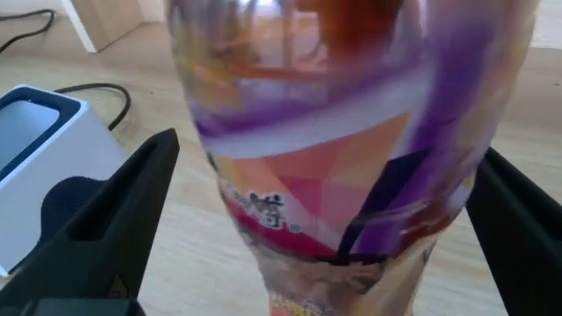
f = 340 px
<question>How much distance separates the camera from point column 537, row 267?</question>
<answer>2.9 inches, roughly.</answer>
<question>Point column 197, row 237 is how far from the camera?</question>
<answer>Around 8.8 inches.</answer>
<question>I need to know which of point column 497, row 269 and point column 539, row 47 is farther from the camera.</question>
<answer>The farther one is point column 539, row 47.</answer>
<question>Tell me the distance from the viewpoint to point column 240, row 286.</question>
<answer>Close to 7.7 inches.</answer>
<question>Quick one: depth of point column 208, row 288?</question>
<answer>It's roughly 7.8 inches from the lens.</answer>
